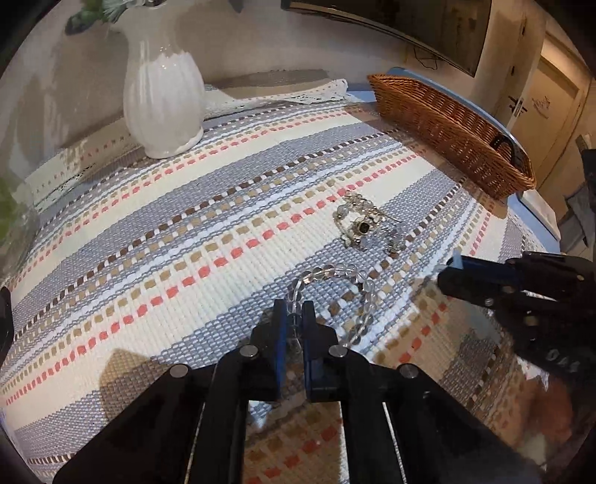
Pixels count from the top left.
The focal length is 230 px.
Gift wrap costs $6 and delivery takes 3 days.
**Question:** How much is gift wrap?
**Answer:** Gift wrap costs $6.

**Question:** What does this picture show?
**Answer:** Black gripper jaws are at a clear beaded bracelet on a striped woven cloth, with more jewelry, a white vase and a wicker basket nearby.

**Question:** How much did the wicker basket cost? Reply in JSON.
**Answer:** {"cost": null, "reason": "can't tell from the photo"}

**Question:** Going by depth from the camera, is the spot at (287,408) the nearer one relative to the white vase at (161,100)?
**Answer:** yes

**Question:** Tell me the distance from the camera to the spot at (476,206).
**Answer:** 20.9 centimeters

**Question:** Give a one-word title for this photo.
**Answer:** Jewelry

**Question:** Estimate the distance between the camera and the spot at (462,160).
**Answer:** 23.3 centimeters

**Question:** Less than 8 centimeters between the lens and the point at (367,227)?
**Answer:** no

